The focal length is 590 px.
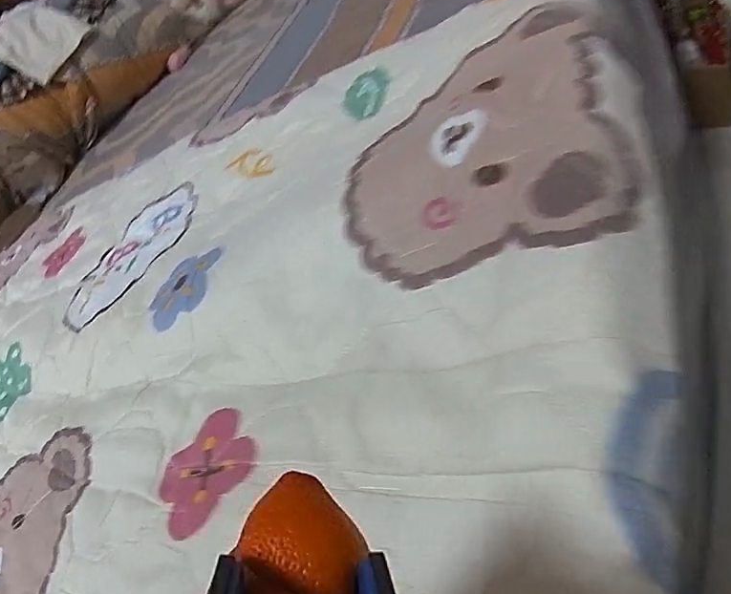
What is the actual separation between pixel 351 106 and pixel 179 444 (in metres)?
0.349

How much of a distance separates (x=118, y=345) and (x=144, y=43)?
45.67 inches

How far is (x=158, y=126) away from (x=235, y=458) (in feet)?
3.099

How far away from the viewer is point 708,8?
113.2 centimetres

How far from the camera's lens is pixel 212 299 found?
404mm

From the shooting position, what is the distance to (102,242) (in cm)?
65.7

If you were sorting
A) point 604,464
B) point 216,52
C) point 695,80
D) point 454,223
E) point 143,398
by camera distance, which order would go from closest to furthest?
point 604,464 < point 454,223 < point 143,398 < point 695,80 < point 216,52

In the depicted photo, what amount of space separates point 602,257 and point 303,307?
18.4cm

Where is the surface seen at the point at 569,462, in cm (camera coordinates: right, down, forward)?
(7.8, 5.9, 20.7)

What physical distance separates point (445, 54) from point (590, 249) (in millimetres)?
296

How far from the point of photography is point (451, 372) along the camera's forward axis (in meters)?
0.270

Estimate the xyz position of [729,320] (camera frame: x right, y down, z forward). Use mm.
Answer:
(607, 6, 846)

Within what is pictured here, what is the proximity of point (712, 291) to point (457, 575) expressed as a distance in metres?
0.900

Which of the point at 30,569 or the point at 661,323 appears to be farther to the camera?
the point at 30,569

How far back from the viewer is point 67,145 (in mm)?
1267

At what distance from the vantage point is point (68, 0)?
1249mm

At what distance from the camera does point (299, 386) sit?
32.3 centimetres

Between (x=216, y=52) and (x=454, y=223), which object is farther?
(x=216, y=52)

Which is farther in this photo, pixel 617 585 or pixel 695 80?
pixel 695 80

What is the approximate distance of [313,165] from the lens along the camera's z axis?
0.478 m

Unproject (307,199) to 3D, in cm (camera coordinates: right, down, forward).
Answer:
(-4.1, -7.1, 42.0)

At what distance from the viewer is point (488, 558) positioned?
0.205 m

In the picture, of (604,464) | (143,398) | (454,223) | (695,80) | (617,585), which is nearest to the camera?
(617,585)
